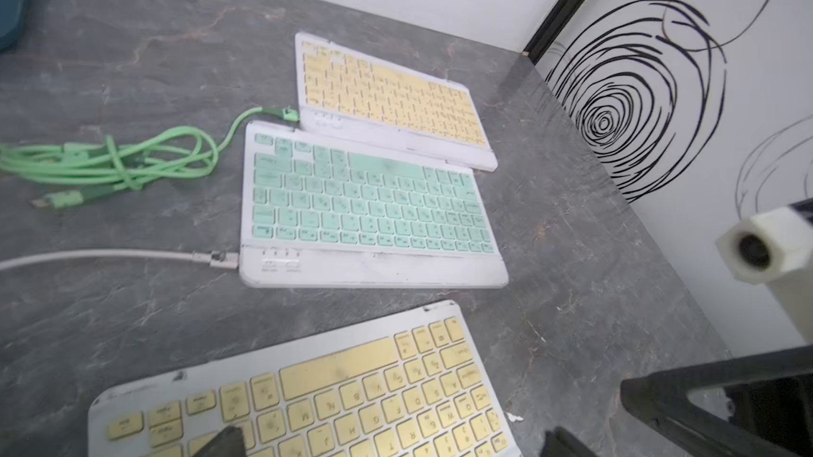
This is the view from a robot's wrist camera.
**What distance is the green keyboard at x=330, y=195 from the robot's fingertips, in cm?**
roughly 21.8 centimeters

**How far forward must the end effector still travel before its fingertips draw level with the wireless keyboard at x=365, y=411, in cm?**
roughly 8.4 centimeters

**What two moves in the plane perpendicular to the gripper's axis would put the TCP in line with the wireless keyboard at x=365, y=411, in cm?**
left: 2.0 centimeters, down: 9.3 centimeters

